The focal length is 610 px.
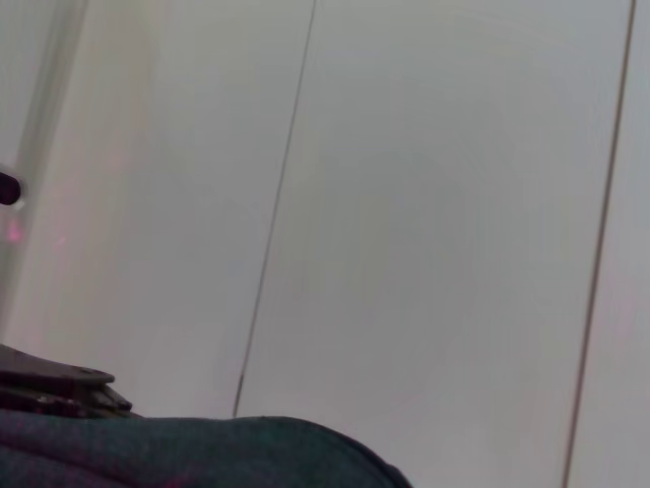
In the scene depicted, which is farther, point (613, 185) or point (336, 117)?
point (336, 117)

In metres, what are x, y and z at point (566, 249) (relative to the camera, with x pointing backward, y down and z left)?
(-0.440, 0.003, -0.167)

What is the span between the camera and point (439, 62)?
51.9cm

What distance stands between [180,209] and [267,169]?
13.9 cm

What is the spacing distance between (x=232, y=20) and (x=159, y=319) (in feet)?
1.14

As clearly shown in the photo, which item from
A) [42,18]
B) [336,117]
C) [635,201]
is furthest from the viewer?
[42,18]

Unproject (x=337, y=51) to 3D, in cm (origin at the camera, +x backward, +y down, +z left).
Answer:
(-59.2, -18.6, -0.6)

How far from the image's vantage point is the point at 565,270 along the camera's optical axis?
0.44m

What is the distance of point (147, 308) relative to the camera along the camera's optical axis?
723 millimetres

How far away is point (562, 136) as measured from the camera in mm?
452

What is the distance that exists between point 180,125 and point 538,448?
1.712ft

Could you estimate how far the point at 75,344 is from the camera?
799 millimetres

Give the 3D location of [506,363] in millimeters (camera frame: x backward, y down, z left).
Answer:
(-458, 87, -129)

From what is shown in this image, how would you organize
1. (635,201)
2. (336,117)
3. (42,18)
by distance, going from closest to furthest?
(635,201)
(336,117)
(42,18)

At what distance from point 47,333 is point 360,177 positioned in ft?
1.74

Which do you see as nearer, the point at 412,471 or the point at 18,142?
the point at 412,471

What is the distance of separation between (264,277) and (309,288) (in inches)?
2.36

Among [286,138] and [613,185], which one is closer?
[613,185]

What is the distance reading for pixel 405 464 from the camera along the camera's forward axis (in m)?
0.50

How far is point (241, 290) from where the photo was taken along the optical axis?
637 millimetres

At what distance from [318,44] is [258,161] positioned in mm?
132

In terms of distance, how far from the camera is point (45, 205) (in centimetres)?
89.1

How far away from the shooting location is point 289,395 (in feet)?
1.90
